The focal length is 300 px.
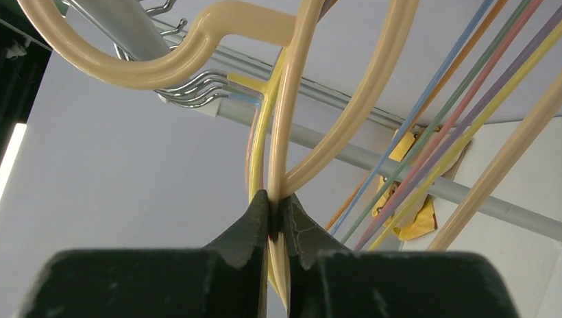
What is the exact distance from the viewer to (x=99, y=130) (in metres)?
0.671

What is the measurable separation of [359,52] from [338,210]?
0.422 meters

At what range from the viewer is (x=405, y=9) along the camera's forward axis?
0.093 metres

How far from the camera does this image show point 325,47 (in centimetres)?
54.2

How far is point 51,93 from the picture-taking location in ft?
2.133

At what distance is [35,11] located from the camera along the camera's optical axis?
0.317 feet

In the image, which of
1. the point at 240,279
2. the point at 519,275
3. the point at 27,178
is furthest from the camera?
the point at 27,178

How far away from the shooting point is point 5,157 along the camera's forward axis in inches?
82.54

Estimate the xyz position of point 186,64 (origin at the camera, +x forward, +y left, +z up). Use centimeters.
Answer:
(10.1, 3.2, 3.2)

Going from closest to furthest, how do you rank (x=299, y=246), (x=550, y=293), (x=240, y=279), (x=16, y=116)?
(x=240, y=279) → (x=299, y=246) → (x=550, y=293) → (x=16, y=116)

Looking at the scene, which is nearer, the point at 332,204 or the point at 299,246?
the point at 299,246

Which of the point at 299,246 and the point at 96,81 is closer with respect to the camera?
the point at 299,246

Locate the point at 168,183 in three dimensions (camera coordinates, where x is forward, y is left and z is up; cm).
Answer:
(70.3, 26.9, -5.8)

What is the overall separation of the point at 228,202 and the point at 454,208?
19.87 inches

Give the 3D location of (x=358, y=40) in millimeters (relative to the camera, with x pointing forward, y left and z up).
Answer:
(475, -124, 190)

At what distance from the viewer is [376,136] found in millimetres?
794

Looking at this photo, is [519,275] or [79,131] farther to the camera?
[79,131]

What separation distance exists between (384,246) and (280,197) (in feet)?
2.568

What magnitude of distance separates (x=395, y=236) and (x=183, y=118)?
62.4 cm

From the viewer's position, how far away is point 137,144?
688 millimetres

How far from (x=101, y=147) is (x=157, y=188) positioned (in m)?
0.155

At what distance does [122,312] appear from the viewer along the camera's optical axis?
3.1 cm

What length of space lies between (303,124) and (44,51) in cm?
228.9
